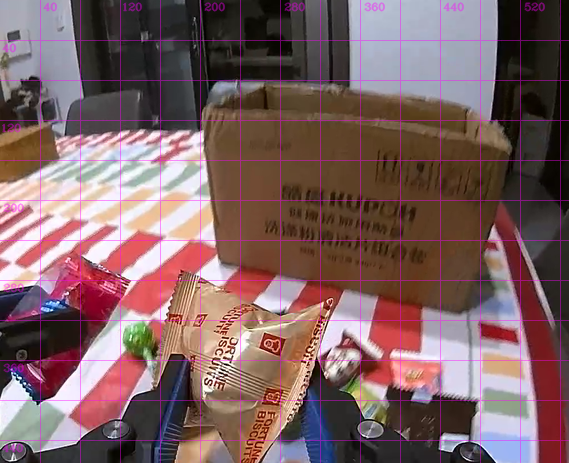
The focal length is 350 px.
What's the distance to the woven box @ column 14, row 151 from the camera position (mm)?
590

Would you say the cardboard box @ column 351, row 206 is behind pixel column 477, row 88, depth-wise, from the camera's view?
Nope.

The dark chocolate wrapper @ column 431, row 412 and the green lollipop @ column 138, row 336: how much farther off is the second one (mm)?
53

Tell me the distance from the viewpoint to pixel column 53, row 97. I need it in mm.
1825

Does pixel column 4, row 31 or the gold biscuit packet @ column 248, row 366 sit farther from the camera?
pixel column 4, row 31

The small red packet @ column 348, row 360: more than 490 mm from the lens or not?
Nope.

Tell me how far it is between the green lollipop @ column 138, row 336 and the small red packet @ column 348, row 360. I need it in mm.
144

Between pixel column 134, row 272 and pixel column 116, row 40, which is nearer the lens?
pixel column 134, row 272

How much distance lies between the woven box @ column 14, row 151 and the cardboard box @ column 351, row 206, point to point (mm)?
732

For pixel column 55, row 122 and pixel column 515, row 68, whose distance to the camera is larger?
pixel column 515, row 68

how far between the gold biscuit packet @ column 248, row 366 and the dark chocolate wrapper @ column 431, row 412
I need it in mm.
132

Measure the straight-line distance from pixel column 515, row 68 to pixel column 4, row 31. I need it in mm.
4371

